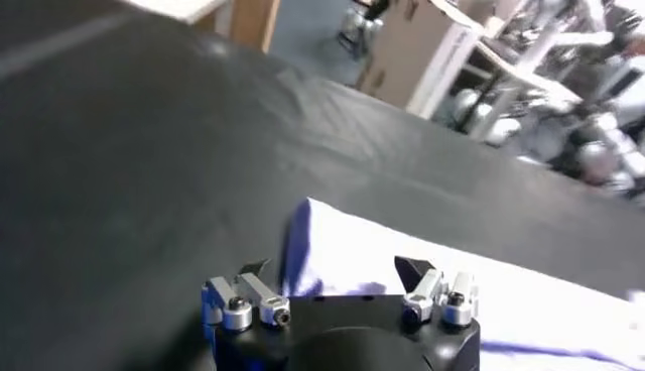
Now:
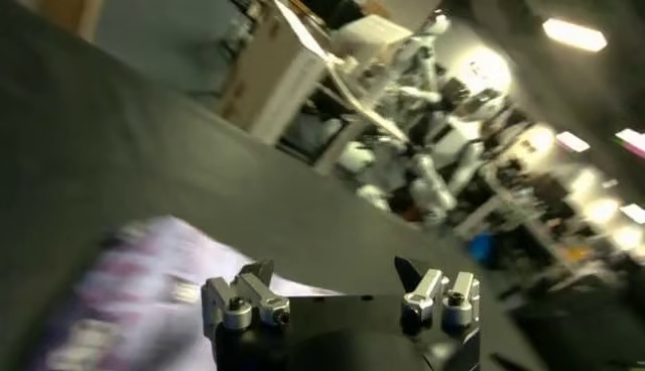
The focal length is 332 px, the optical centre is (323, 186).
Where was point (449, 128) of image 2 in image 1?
[635, 74]
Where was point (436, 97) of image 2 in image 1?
[606, 37]
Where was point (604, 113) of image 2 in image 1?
out of view
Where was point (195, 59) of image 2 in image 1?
[321, 57]
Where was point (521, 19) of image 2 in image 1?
out of view
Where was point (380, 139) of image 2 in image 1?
[531, 104]
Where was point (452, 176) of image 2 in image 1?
[640, 134]
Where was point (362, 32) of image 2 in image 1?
out of view
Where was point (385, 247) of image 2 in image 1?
[611, 229]
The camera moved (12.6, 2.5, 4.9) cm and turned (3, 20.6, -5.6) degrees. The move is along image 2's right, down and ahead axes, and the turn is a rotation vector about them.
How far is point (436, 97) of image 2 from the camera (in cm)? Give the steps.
In image 1: (606, 37)
Lens distortion: small
Corrected for the turn = (606, 37) rotated by (-3, -20.6, 5.6) degrees = (449, 101)
Parallax in x = 449 - 436 = 13 px
Pixels from centre = 449 - 323 = 126 px
Depth = (focal length * move right - pixels from centre * move ahead) / parallax = (332 * 12.6 - 126 * 4.9) / 13 = (4183.2 - 617.4) / 13 = 3565.8 / 13 = 274.3 cm
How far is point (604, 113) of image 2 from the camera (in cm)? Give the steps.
In image 1: out of view, so can't triangulate
Depth by eye ≈ 536.7 cm
